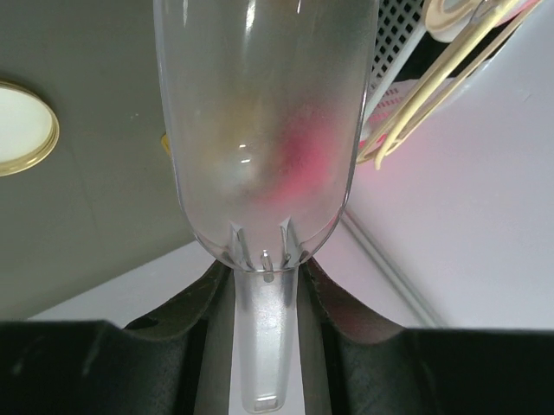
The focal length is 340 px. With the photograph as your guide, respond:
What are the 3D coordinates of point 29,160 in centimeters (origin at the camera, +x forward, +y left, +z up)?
(27.6, 20.4, 4.1)

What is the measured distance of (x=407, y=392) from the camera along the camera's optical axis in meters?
0.035

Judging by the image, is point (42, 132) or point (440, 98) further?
point (440, 98)

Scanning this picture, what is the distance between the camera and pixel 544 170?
18.30 inches

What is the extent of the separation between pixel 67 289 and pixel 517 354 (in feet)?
1.918

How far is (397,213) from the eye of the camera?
690 millimetres

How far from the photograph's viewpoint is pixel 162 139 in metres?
0.358

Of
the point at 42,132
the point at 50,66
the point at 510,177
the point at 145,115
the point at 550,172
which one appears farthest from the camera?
the point at 510,177

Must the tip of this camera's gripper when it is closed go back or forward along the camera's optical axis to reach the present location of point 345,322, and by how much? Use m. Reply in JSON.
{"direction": "back", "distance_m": 0.074}

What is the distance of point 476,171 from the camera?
1.769 ft

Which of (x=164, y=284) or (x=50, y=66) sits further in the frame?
(x=164, y=284)

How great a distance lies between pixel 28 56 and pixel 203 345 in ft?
0.815

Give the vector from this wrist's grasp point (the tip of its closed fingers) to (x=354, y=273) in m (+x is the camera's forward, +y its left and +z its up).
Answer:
(0.578, -0.170, -0.116)

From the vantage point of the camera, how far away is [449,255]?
2.051ft

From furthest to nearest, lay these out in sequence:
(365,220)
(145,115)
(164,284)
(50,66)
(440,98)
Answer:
(365,220), (164,284), (440,98), (145,115), (50,66)

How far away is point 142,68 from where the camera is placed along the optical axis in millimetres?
279

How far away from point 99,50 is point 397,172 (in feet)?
1.813

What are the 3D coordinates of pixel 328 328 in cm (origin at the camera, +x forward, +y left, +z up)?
(6.9, -1.1, -2.4)

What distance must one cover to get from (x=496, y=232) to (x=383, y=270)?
25.2 centimetres

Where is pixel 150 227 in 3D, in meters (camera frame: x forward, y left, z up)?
(0.497, 0.186, -0.026)

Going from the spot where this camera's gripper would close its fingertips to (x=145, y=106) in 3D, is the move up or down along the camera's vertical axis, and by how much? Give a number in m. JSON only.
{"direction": "up", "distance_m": 0.116}

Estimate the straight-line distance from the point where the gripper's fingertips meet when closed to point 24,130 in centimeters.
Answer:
23.3

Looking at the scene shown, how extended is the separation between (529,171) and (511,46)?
17.4 centimetres

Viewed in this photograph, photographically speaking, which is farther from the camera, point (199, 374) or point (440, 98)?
point (440, 98)

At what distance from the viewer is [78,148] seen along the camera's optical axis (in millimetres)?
305

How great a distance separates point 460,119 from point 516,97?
8.1 centimetres

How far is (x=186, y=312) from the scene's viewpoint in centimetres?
8.1
